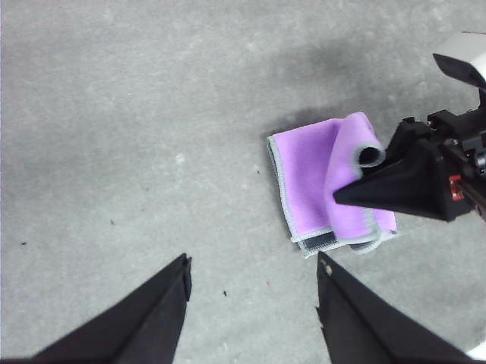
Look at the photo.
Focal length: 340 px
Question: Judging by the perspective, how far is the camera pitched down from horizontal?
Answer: 76°

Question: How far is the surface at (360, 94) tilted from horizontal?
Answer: 0°

